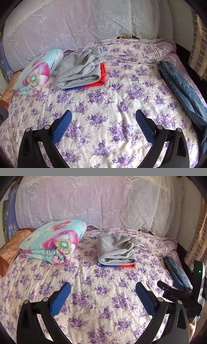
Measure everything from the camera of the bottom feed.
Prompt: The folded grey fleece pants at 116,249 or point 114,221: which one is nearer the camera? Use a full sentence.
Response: Of the folded grey fleece pants at 116,249 and point 114,221, the one in front from the camera's view is the folded grey fleece pants at 116,249.

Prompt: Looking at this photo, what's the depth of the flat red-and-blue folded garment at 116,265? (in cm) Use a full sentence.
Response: The estimated depth of the flat red-and-blue folded garment at 116,265 from the camera is 42.9 cm.

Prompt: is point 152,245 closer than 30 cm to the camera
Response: Nope

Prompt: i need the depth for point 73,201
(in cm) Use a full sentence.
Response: In camera coordinates, point 73,201 has a depth of 48.4 cm.

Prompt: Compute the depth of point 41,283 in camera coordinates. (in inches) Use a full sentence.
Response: Seen from the camera, point 41,283 lies at a depth of 10.4 in.

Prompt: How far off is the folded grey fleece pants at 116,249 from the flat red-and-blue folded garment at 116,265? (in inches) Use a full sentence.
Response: The vector from the flat red-and-blue folded garment at 116,265 to the folded grey fleece pants at 116,249 has a length of 3.7 in.

